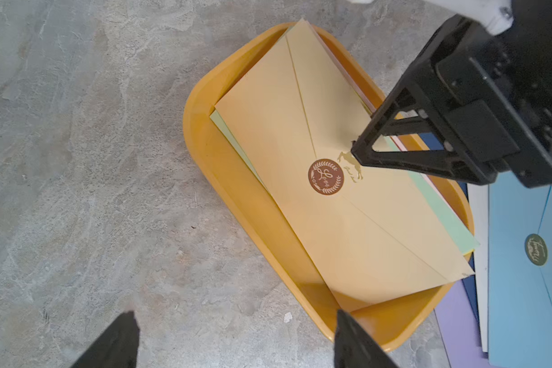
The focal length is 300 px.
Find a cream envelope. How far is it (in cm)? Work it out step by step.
Location: (376, 241)
Endpoints: (258, 61), (410, 293)
Size in pixels = sqrt((410 - 258)^2 + (293 - 61)^2) = 277 px
Physical size ≈ 22.8 cm
Depth = focal length * physical size / size in pixels = 300 * 22.8 / 277 = 24.7 cm
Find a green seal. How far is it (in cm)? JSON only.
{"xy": [535, 247], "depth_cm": 32.3}
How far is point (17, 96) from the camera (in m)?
0.287
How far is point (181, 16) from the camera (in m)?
0.323
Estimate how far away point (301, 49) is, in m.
0.259
